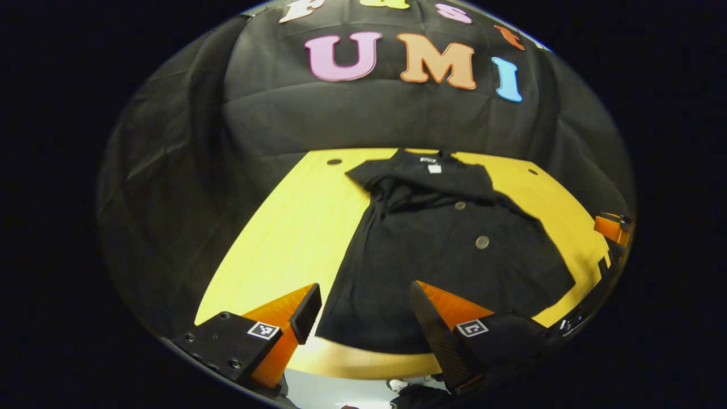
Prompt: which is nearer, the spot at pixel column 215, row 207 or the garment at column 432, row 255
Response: the garment at column 432, row 255

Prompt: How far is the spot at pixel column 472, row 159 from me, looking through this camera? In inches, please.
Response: approximately 21.9 in

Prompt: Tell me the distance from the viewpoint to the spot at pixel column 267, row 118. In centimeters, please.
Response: approximately 59.5 cm

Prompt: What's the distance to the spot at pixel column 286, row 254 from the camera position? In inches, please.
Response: approximately 10.0 in

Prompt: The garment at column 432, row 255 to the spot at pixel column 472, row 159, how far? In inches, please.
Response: approximately 20.7 in

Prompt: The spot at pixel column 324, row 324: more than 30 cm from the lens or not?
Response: nope

